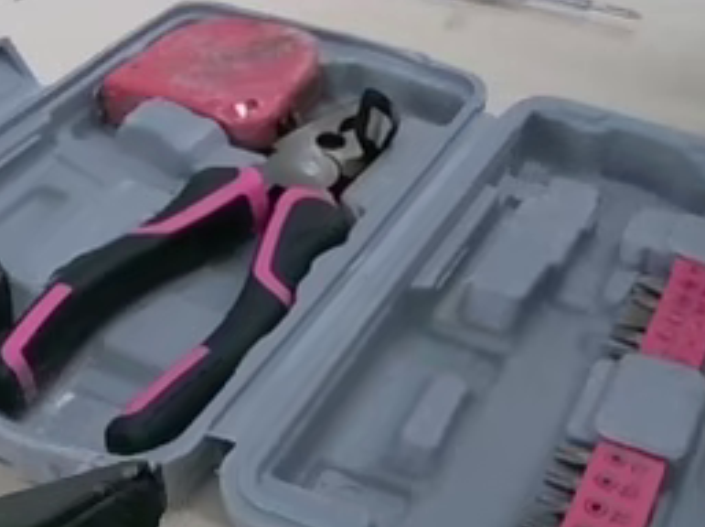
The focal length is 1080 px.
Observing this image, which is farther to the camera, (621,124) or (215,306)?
(621,124)

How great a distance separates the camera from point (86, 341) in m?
0.269

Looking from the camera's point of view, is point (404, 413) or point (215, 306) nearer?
point (404, 413)

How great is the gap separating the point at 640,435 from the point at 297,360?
8.0cm

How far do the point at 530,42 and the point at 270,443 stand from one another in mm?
260

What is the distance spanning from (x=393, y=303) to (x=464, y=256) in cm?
3.4

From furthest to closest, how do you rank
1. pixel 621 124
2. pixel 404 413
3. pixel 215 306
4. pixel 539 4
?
pixel 539 4, pixel 621 124, pixel 215 306, pixel 404 413

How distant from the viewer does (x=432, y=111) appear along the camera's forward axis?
368mm

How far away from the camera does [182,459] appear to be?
229 millimetres

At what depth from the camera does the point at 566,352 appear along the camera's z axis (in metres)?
0.266

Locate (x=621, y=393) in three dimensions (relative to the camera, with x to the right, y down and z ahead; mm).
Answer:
(62, 30, 242)

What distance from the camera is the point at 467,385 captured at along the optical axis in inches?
10.11

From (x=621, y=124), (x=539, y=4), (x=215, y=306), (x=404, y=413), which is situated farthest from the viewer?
(x=539, y=4)

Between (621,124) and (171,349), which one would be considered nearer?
(171,349)

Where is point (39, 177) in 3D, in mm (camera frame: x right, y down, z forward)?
(-90, -24, 322)

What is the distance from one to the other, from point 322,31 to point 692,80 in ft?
0.471

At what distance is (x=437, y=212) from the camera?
0.986 feet

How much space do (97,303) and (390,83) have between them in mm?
145

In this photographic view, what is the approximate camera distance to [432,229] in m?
0.294

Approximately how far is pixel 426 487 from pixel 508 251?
0.277 feet

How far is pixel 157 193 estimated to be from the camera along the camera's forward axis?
0.311 metres

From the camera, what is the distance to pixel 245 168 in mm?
308

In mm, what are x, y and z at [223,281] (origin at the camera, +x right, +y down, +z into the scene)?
(-34, 5, 290)
